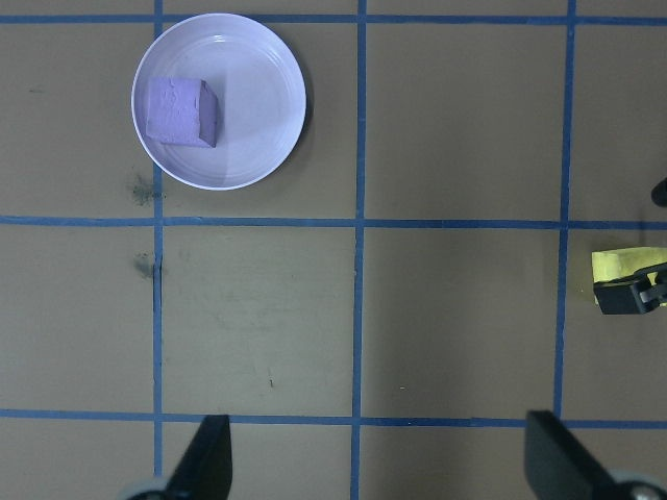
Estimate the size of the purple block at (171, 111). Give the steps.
Real size: about 7.3 cm
Endpoints: (148, 110), (215, 114)
Size in pixels = sqrt((215 - 148)^2 + (114 - 110)^2) = 67 px
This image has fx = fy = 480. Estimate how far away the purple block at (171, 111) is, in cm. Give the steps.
Distance = focal length * real size / size in pixels = 480 * 7.3 / 67 = 52.3 cm
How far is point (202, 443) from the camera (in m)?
0.126
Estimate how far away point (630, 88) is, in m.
0.561
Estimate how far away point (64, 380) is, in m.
0.585
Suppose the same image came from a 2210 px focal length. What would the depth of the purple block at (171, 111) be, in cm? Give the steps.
Distance = focal length * real size / size in pixels = 2210 * 7.3 / 67 = 240.8 cm
